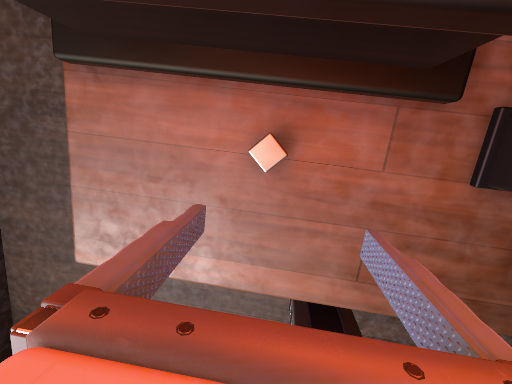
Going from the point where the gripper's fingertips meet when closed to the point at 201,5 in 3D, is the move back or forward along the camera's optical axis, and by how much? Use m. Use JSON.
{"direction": "forward", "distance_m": 0.029}

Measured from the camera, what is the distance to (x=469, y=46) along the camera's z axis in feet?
0.901

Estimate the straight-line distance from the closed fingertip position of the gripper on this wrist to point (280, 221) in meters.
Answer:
0.280

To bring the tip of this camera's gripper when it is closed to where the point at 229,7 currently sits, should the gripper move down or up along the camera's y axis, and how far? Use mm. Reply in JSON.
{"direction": "up", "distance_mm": 202}

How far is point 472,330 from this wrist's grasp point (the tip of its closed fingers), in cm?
12.7

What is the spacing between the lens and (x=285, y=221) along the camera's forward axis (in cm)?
48.1

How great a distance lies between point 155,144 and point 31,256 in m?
1.750

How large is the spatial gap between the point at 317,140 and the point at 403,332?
1546 mm

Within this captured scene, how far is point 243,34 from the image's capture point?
0.319 meters

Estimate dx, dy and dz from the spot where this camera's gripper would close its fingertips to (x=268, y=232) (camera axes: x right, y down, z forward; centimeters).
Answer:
(0.3, 4.8, 28.5)

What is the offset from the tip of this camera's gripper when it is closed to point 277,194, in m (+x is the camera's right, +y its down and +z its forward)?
(0.019, -0.027, 0.266)

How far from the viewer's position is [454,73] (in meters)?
0.363

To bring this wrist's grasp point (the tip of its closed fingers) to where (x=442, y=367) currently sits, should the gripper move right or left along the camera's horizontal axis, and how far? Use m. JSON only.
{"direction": "right", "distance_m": 0.026}

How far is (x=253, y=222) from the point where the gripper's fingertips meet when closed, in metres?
0.286

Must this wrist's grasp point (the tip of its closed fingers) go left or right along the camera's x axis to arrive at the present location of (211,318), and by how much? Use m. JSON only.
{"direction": "left", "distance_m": 0.034}

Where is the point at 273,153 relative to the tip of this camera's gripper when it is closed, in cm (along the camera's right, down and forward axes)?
(0.8, -9.5, 21.0)

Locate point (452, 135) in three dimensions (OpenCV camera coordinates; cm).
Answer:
(32.8, -9.4, 41.8)

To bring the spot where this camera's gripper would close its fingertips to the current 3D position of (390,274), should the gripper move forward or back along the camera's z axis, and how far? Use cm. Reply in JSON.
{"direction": "back", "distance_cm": 5.5}

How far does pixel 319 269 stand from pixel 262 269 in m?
0.114

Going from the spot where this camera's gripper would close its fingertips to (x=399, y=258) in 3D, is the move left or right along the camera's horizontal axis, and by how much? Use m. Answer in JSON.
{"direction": "right", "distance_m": 0.065}
